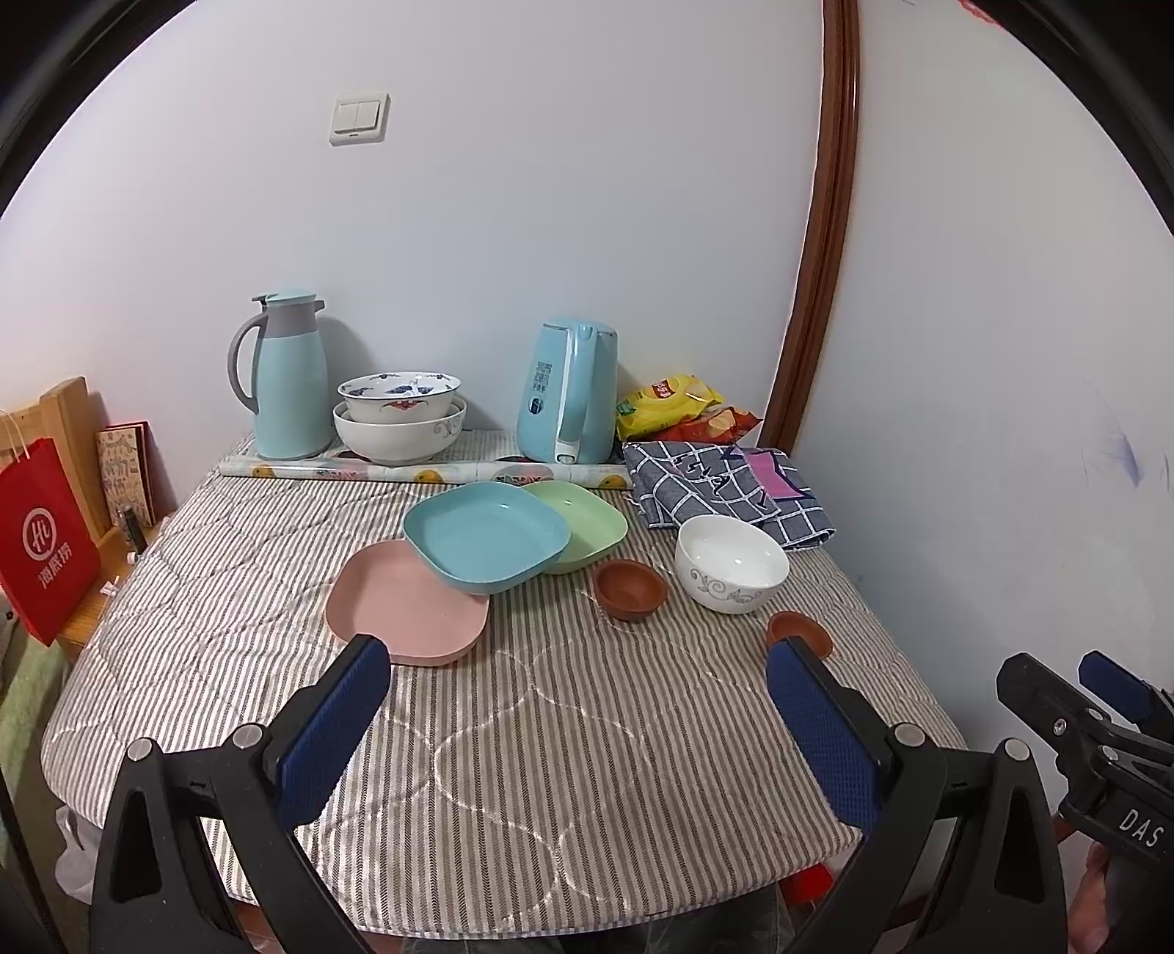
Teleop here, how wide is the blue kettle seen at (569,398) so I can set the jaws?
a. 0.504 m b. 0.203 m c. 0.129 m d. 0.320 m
c. 0.129 m
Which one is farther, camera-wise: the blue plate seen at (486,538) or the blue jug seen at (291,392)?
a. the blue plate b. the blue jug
b. the blue jug
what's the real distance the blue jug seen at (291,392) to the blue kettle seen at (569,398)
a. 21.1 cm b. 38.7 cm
b. 38.7 cm
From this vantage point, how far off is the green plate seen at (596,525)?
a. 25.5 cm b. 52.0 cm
b. 52.0 cm
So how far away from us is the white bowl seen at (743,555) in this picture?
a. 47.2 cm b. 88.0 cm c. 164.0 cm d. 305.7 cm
a. 47.2 cm
